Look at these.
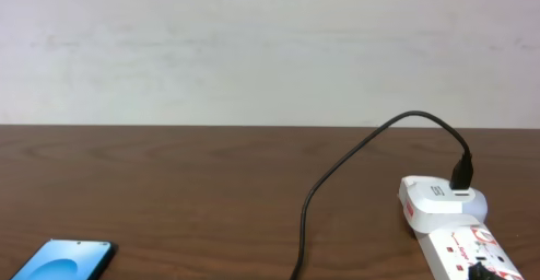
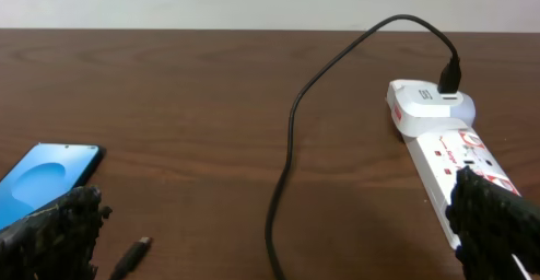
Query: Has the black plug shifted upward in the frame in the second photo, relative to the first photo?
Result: Yes
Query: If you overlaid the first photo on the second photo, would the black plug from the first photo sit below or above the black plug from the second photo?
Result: Below
